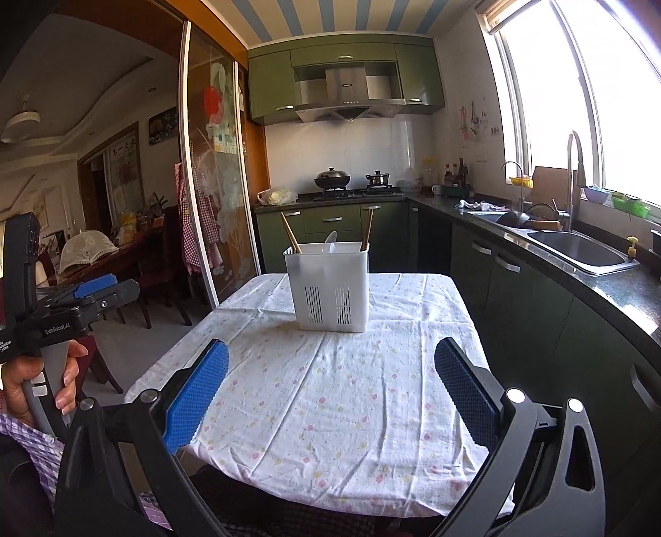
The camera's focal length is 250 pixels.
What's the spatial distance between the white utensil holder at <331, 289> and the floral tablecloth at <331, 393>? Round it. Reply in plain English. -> My estimate is 7 inches.
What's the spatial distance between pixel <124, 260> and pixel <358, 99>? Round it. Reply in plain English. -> My estimate is 94 inches.
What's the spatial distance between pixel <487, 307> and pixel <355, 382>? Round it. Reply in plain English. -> My estimate is 29 inches.
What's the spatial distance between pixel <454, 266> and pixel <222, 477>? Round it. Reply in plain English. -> My estimate is 48 inches.
